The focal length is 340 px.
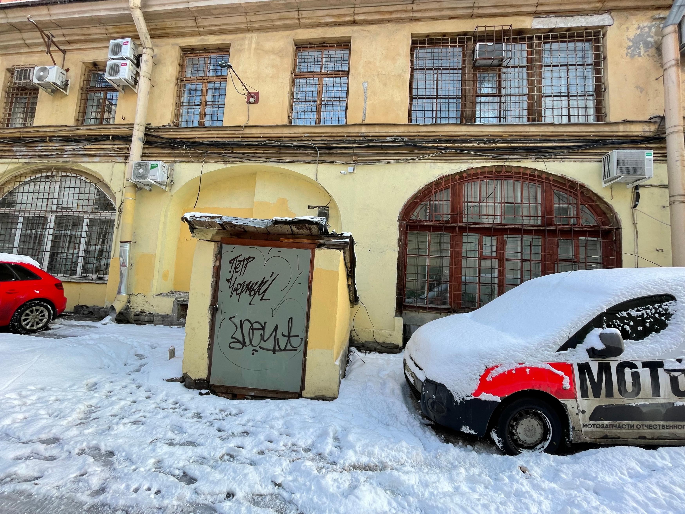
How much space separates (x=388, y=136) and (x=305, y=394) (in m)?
5.90

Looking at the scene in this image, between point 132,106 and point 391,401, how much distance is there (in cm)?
966

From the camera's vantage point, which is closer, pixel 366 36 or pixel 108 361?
pixel 108 361

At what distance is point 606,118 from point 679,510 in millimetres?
7870

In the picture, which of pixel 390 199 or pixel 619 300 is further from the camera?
pixel 390 199

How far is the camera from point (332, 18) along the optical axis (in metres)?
8.37

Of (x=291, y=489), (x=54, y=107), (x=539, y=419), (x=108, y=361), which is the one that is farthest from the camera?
(x=54, y=107)

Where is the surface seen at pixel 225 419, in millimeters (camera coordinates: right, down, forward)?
(-1225, 1691, 3598)

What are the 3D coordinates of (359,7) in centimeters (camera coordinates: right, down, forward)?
(39, -591, 819)

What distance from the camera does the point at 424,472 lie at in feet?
9.02

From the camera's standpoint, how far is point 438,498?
94.3 inches

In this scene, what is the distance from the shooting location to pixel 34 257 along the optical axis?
9.37m

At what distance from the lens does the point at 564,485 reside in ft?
8.18

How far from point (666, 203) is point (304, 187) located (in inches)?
301

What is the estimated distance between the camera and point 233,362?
4262 mm

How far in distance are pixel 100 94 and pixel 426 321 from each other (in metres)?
10.7

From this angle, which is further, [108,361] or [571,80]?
[571,80]

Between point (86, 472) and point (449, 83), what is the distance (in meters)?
9.23

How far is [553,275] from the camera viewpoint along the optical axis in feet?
13.3

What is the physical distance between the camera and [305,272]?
4.33 meters

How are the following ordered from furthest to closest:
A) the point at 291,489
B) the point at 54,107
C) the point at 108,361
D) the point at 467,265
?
the point at 54,107
the point at 467,265
the point at 108,361
the point at 291,489

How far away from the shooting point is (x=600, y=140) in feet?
23.8

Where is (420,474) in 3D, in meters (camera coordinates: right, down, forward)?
(0.62, 1.72, 2.72)
